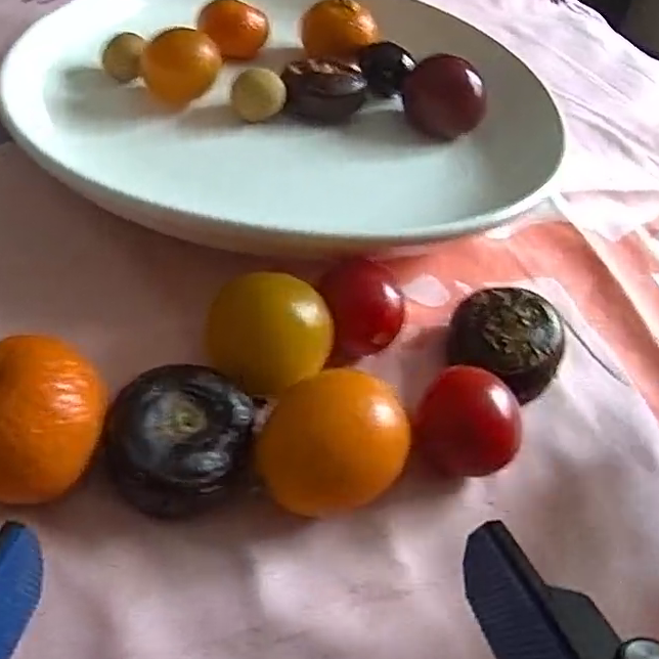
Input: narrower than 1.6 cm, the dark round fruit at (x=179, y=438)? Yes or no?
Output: No
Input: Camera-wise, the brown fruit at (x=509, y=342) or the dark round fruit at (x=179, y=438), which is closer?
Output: The dark round fruit
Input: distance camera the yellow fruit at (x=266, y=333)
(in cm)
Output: 16.7 cm
